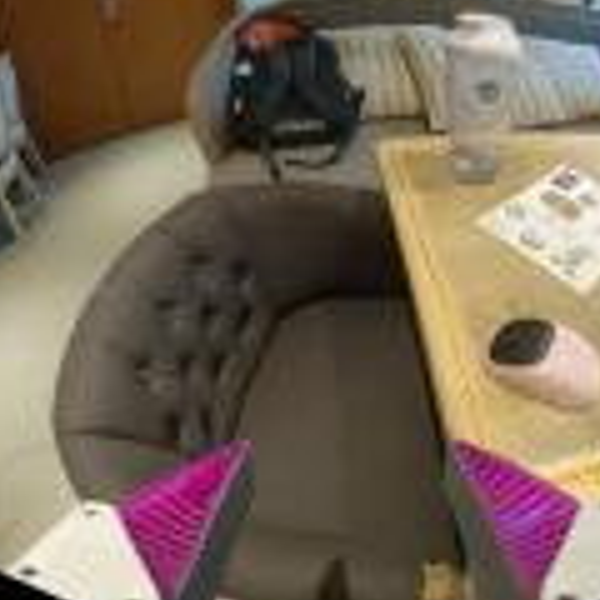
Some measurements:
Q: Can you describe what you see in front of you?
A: I see a dark tufted armchair beside a light wooden table with a few items on it, and a striped-cushioned sofa holding a backpack behind them.
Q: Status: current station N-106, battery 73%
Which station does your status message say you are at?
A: Station N-106
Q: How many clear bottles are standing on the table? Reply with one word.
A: One
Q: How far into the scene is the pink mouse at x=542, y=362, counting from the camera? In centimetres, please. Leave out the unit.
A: 29.6
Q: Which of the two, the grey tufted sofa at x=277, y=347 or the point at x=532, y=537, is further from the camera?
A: grey tufted sofa at x=277, y=347
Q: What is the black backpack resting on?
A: The black backpack is on the sofa, next to the striped cushions.
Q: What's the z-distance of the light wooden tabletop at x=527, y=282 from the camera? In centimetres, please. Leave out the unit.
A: 39.4
